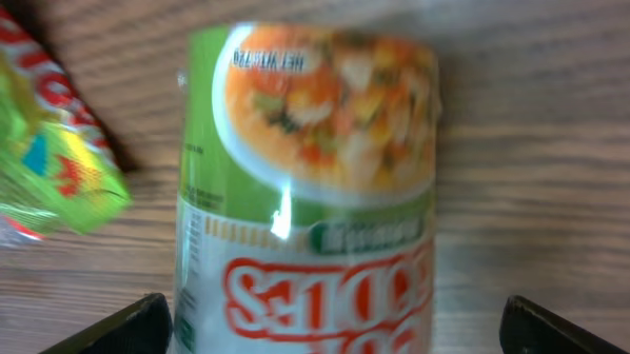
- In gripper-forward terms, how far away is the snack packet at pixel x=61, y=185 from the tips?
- Roughly 6.2cm
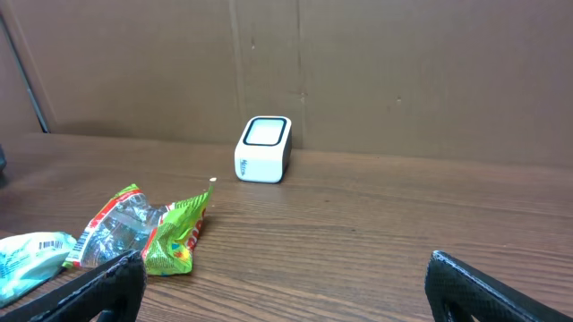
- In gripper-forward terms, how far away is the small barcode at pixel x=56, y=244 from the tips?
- Roughly 19.9cm
